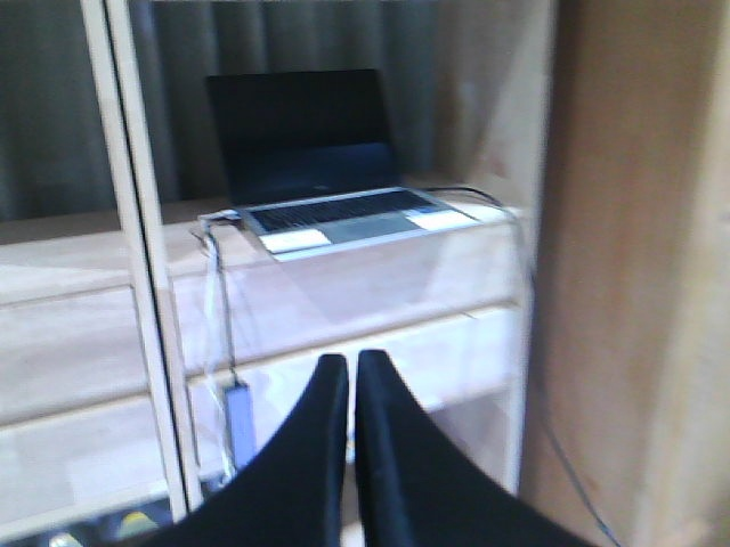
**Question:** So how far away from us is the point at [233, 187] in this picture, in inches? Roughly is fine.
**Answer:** Depth: 35 inches.

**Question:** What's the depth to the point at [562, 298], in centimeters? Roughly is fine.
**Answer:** Maybe 105 centimeters.

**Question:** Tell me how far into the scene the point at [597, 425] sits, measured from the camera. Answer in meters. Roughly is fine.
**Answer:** Looks like 1.04 meters.

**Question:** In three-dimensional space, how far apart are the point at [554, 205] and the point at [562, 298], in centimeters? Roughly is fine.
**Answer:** ~17 centimeters

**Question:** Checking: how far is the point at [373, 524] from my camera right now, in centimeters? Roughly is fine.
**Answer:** Around 8 centimeters.

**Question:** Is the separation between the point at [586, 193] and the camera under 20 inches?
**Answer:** No

